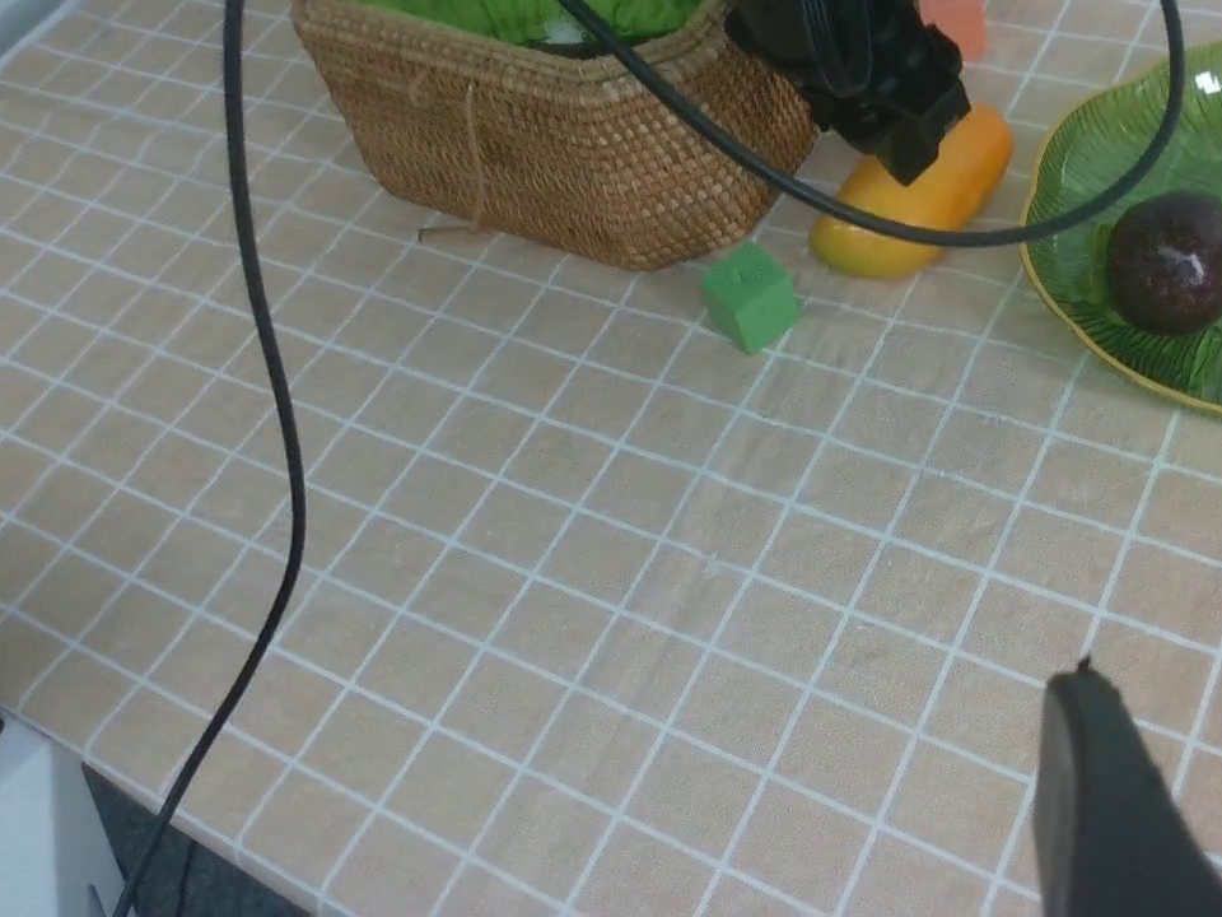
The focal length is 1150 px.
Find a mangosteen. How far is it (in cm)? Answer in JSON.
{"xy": [1175, 237], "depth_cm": 50.1}
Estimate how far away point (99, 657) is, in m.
0.55
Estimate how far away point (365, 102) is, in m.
0.63
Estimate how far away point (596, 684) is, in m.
0.50
